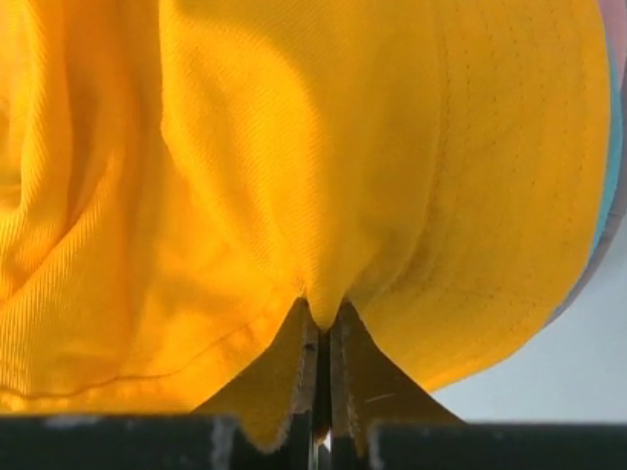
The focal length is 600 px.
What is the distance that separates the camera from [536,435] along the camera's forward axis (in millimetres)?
36

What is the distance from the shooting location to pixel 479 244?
0.555ft

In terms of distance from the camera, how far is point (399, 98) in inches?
5.92

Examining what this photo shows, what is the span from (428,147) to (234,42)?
0.06 meters

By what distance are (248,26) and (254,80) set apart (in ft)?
0.04

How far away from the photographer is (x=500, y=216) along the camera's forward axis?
169 mm

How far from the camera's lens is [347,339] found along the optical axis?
0.12 meters

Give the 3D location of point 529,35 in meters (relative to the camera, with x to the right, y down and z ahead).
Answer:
(0.059, -0.055, 0.166)

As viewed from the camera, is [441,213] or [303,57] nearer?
[303,57]

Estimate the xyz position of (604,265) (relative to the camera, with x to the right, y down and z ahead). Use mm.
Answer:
(166, 17, 342)

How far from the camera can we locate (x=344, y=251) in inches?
5.17

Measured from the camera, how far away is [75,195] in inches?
6.92

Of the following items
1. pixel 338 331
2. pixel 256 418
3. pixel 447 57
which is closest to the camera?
pixel 256 418

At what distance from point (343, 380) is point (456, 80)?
0.10 meters

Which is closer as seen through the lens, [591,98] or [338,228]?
[338,228]

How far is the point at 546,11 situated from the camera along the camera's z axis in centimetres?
16.7

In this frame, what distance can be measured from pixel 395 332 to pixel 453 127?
0.06 m

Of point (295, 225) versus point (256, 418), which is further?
point (295, 225)

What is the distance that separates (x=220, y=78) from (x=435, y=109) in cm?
5.9

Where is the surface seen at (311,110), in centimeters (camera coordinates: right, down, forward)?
(-0.1, -2.6, 12.7)

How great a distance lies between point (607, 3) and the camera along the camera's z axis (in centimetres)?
21.0

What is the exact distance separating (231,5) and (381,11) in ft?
0.13

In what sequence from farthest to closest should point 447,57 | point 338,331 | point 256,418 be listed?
1. point 447,57
2. point 338,331
3. point 256,418
